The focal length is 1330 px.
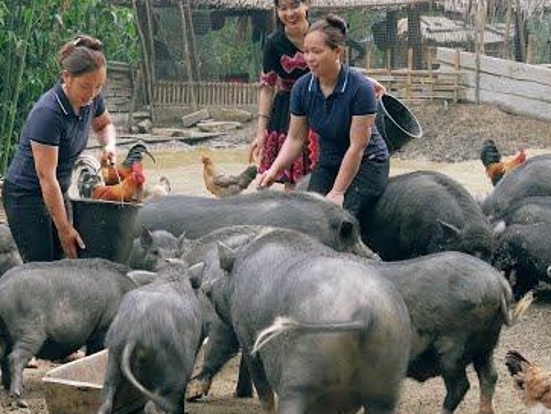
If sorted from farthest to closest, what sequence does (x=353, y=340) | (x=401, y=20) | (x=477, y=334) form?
1. (x=401, y=20)
2. (x=477, y=334)
3. (x=353, y=340)

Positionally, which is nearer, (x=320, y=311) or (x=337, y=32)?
(x=320, y=311)

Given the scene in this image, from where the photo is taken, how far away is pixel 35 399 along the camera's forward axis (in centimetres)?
598

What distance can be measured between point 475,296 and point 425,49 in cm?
1529

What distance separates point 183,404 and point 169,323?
44 centimetres

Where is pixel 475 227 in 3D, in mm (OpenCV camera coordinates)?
(1081, 110, 7229)

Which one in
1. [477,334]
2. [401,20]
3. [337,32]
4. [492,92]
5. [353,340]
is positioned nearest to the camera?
[353,340]

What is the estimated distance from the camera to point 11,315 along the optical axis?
5898 mm

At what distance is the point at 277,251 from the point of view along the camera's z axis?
5.24m

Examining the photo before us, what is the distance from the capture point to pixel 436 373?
5.58 metres

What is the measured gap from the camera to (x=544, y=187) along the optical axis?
928 cm

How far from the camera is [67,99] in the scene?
6244 mm

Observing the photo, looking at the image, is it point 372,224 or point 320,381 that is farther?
point 372,224

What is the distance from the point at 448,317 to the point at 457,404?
0.38 meters

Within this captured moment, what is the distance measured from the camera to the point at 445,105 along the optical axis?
1936 centimetres

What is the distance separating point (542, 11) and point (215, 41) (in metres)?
6.00

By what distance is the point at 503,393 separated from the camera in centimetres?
621

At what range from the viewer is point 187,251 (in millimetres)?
6311

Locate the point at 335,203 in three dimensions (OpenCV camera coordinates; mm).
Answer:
(300, -19, 6657)

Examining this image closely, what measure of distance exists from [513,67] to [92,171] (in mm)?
11646

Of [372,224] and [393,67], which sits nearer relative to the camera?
[372,224]

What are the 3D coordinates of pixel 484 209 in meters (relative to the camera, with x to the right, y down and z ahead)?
(1.44, 0.01, 9.21)

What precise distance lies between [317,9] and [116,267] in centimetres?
1477
